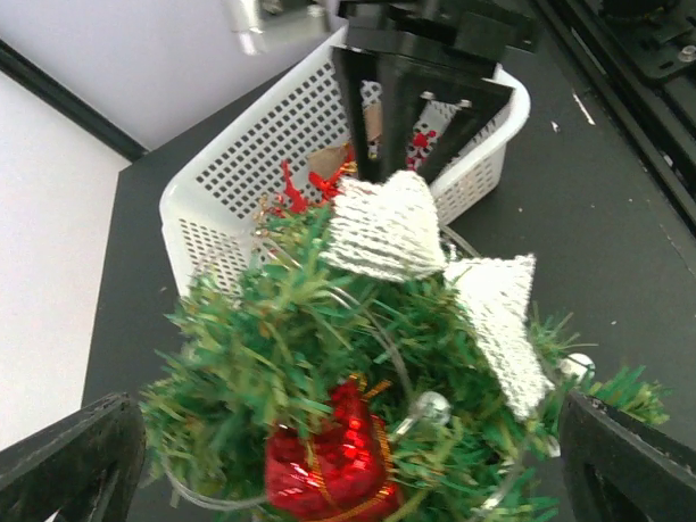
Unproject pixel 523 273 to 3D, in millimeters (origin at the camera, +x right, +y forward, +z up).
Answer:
(74, 187, -5)

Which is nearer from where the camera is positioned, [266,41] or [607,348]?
[266,41]

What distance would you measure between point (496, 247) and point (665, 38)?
247 millimetres

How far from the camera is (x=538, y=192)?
1.378 feet

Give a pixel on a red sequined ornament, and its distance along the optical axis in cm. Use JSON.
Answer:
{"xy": [332, 463], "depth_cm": 14.5}

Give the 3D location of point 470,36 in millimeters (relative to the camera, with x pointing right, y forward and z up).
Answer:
(52, 188, 94)

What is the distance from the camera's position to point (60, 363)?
1.968 feet

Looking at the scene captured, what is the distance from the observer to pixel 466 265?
0.185 metres

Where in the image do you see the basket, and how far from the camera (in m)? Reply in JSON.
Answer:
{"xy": [230, 190], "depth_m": 0.552}

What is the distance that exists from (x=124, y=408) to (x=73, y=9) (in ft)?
2.598

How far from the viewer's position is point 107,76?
0.756m

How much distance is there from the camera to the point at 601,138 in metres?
0.414

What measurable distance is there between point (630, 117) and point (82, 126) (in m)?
0.834

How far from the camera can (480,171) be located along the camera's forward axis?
385mm

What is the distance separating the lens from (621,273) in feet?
1.168

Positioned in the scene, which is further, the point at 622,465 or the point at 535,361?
the point at 535,361

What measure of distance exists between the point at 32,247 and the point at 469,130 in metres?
0.649

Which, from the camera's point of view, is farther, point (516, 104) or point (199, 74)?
point (199, 74)

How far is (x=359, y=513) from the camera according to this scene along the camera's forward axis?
0.485 feet
